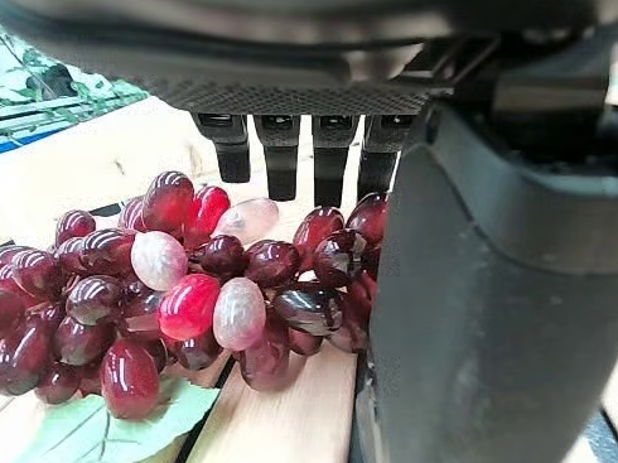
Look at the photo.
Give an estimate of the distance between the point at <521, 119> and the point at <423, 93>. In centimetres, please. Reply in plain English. That's roughly 2 centimeters.
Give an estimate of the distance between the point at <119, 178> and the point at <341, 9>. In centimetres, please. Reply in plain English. That's roughly 30 centimeters.
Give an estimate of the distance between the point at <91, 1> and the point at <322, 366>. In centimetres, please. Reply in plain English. That's roughly 12 centimeters.
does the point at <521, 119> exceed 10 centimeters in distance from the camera no
